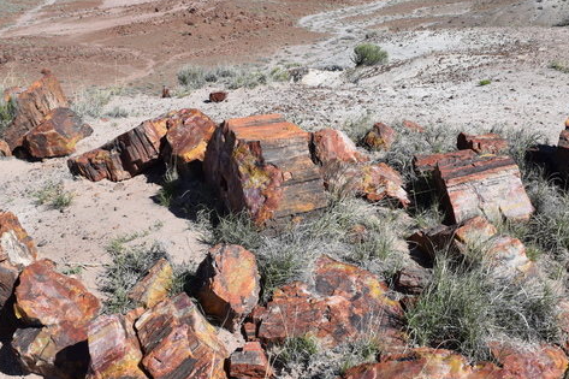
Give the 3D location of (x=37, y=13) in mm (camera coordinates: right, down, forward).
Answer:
(-12772, -9121, 29981)

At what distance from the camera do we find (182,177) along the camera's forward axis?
6060 millimetres

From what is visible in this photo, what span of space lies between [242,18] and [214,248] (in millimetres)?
23309

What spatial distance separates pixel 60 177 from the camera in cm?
669

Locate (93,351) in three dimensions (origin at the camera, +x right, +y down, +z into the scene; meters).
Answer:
(-1.15, 0.98, 3.45)

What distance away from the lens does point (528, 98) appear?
28.7 ft

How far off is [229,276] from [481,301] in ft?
6.00

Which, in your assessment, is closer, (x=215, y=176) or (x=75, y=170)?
(x=215, y=176)

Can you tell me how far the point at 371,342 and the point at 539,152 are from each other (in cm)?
381

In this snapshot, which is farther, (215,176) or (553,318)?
(215,176)

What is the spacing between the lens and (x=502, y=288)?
4135mm

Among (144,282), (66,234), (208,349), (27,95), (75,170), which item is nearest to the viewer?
(208,349)

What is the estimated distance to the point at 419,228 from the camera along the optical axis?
17.2 feet

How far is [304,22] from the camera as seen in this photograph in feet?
86.9

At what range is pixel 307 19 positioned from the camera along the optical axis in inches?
1070

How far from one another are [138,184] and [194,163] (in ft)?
2.34

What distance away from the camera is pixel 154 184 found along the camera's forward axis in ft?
20.3

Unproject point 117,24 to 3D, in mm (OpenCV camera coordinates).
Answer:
(-7657, -7574, 26330)

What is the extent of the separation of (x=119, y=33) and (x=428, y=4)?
1607cm

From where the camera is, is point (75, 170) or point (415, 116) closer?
point (75, 170)

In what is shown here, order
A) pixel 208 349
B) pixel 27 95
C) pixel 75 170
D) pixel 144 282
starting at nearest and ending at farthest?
pixel 208 349, pixel 144 282, pixel 75 170, pixel 27 95

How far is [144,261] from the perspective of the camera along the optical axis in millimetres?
4738

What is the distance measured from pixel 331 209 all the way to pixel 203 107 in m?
5.23
